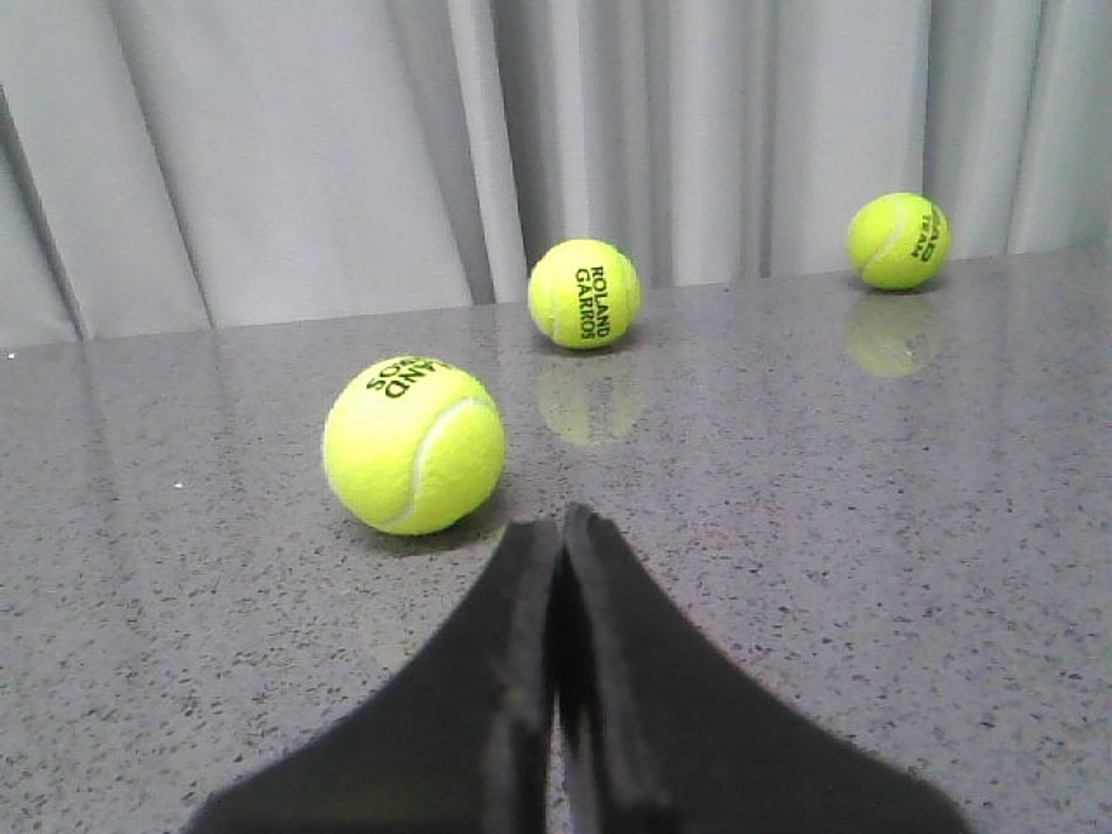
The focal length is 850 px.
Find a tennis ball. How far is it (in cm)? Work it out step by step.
Pixel: (414, 438)
Endpoints: (322, 445), (504, 445)
Size in pixels = 504 − 322 = 182 px
Real size ≈ 6.8 cm
Distance = focal length × real size / size in pixels = 850 × 6.8 / 182 = 31.8 cm
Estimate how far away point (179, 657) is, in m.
0.275
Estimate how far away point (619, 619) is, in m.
0.087
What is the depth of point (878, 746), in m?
0.216
